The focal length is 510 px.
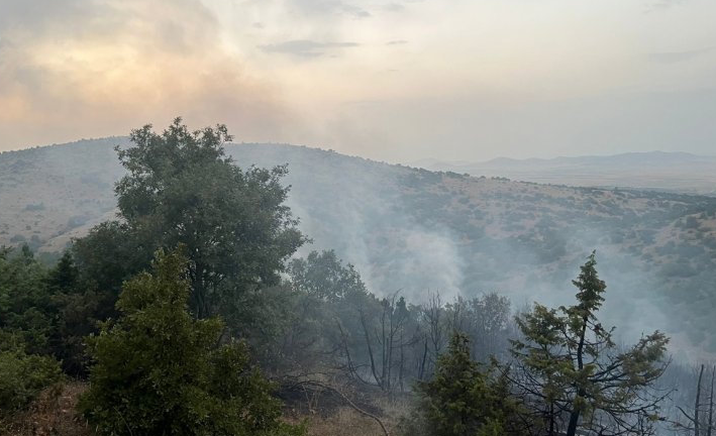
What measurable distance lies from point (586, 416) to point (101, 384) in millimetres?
8078

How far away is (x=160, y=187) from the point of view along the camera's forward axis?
18.0 m

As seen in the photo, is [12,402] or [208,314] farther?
[208,314]

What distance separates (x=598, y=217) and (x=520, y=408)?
61.1 metres

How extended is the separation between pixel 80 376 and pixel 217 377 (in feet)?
29.7

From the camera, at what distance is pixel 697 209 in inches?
2300

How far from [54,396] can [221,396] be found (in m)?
3.57

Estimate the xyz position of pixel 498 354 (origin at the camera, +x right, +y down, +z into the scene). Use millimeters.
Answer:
(8226, 8024, 29969)

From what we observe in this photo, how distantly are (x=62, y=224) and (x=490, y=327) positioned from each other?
59027 mm

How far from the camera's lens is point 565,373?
9435mm

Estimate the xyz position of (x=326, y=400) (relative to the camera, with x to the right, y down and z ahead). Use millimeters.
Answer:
(-1162, 6757, 18958)

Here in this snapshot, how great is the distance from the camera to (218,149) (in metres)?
20.0

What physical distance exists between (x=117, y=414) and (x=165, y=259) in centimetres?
212

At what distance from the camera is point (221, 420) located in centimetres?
690

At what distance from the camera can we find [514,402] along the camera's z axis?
10.1m

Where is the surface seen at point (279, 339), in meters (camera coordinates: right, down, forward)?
(-3.44, 5.31, 22.32)

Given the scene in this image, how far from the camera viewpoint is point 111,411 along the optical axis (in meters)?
6.89

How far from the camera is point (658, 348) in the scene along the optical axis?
9.38 meters

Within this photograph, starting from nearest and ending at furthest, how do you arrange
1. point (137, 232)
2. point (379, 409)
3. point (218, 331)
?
point (218, 331), point (137, 232), point (379, 409)

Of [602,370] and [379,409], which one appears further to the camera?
[379,409]

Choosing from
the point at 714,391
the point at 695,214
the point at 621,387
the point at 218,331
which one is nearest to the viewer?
the point at 218,331

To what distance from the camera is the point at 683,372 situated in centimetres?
2920

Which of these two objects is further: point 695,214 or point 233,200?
point 695,214
